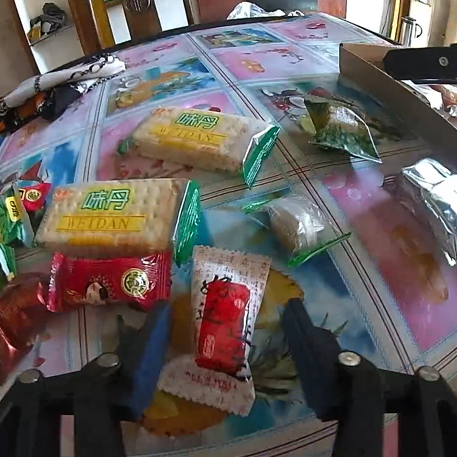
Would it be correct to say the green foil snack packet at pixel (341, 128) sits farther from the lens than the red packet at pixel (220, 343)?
Yes.
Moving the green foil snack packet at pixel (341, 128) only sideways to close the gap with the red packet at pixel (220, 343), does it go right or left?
Left.
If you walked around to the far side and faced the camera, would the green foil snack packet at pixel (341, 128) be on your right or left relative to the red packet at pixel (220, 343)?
Left.
